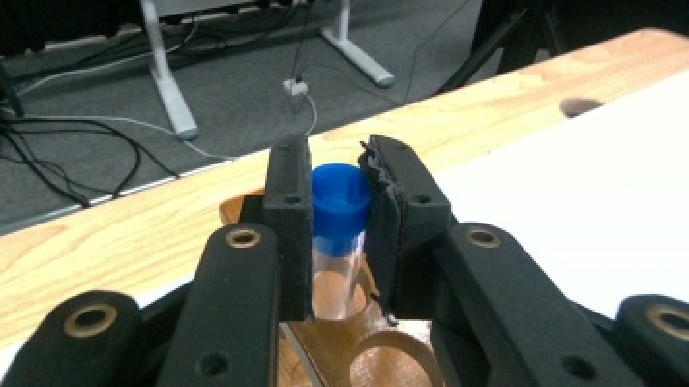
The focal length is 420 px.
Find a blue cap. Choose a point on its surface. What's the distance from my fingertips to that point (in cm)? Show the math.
Where the fingertips would meet: at (336, 183), depth ≈ 11.2 cm
Blue cap: at (341, 196), depth ≈ 9.7 cm
Ahead = object depth − fingertip depth = 9.7 − 11.2 = -1.5 cm
Right of the fingertips ≈ 0.0 cm
Down from the fingertips ≈ 0.2 cm
Total distance = √(ahead² + right² + down²) = √((-1.5)² + 0.0² + 0.2²) = 1.5 cm
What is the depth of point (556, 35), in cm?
129.5
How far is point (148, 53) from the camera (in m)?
1.751
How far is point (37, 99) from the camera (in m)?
1.505
